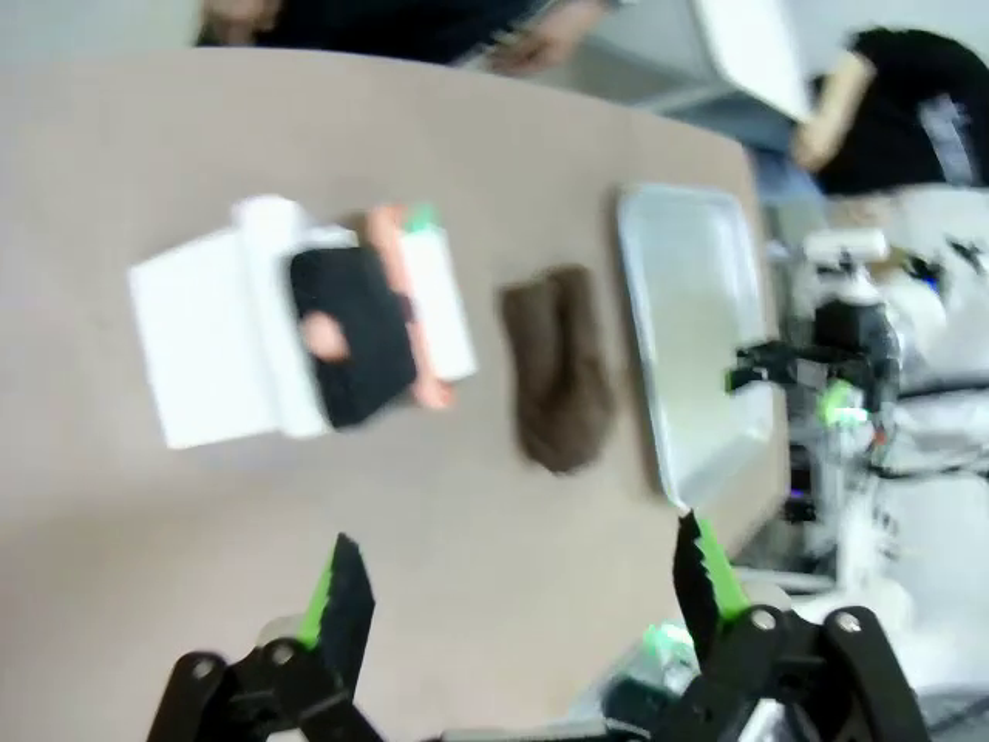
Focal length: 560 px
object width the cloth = 0.080 m
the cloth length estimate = 0.173 m
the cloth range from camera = 0.460 m
